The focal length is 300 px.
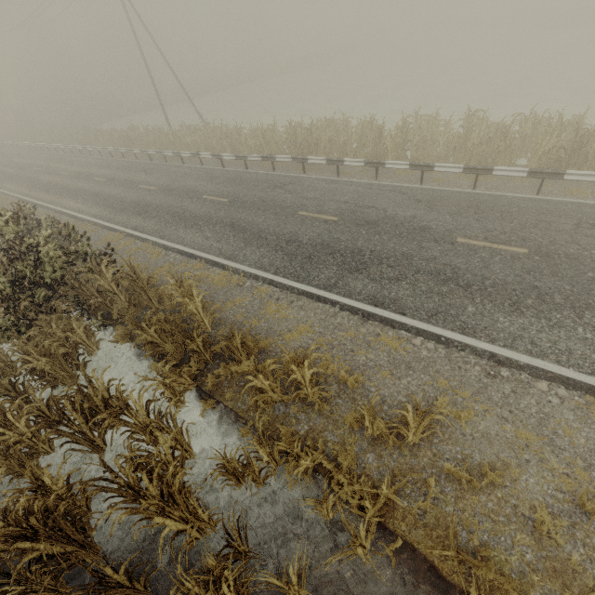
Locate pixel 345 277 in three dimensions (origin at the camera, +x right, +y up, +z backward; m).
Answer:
(1.39, 0.58, -8.63)

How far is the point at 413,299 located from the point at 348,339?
1998 millimetres

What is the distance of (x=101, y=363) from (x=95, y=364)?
0.19m

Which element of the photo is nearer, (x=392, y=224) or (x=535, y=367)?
(x=535, y=367)

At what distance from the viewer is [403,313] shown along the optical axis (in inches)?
289

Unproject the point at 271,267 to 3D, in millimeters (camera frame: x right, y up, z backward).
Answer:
(-861, 982, -9664)

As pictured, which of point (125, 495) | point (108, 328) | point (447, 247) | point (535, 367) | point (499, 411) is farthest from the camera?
point (108, 328)

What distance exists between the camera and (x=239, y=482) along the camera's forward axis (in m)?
5.40

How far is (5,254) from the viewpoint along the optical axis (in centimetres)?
837

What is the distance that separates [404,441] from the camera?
17.6 feet

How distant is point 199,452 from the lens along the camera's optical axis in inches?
244

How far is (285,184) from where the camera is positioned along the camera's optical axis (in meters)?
14.5

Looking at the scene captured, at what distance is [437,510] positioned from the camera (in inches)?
181

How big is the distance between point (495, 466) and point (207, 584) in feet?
14.9

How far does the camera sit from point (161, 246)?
12180 millimetres

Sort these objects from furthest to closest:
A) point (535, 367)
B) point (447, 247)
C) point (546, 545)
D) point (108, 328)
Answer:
point (108, 328), point (447, 247), point (535, 367), point (546, 545)

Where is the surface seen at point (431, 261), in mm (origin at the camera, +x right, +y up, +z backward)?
(3807, 1014, -8430)

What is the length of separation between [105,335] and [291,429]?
23.1 feet

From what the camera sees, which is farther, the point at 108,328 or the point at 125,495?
the point at 108,328

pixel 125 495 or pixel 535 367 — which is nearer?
pixel 125 495
